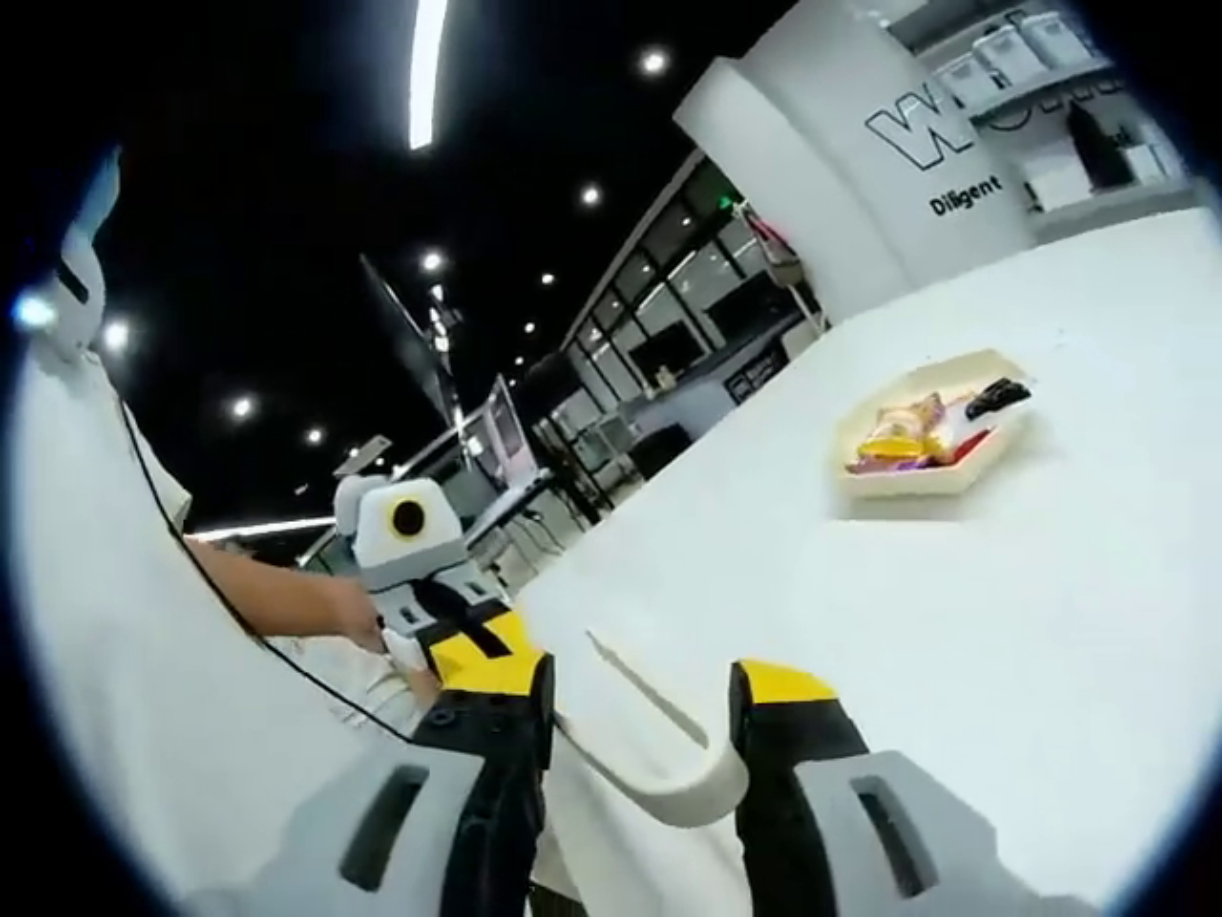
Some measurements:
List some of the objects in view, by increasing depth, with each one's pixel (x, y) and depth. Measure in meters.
yellow snack packet: [900, 432], 0.239 m
beige tray: [955, 377], 0.297 m
black office chair: [657, 449], 2.875 m
black computer monitor: [674, 348], 3.011 m
black computer monitor: [758, 304], 3.155 m

